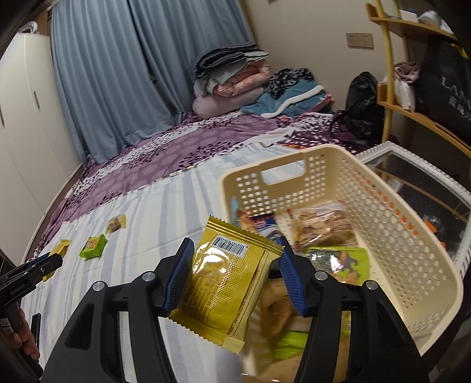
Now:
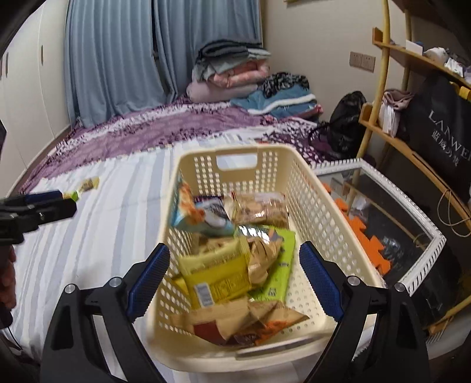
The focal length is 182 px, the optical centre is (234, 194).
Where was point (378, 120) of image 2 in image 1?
[395, 97]
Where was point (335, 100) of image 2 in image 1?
[344, 87]
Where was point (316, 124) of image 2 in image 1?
[331, 115]
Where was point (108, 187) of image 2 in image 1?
[138, 223]
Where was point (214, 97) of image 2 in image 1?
[222, 108]
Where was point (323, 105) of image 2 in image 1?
[332, 94]
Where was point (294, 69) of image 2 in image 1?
[293, 64]
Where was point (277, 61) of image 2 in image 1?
[273, 59]
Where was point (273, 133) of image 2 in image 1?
[294, 133]
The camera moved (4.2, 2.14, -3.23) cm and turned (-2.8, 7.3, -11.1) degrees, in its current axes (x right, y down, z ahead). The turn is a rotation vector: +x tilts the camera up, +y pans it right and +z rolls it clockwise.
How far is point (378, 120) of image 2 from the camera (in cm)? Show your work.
In image 1: (395, 97)
Lens distortion: too large to triangulate
Depth ≈ 43.3 cm
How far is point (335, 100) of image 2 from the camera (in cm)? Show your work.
In image 1: (344, 87)
Lens distortion: too large to triangulate
Depth ≈ 87.3 cm
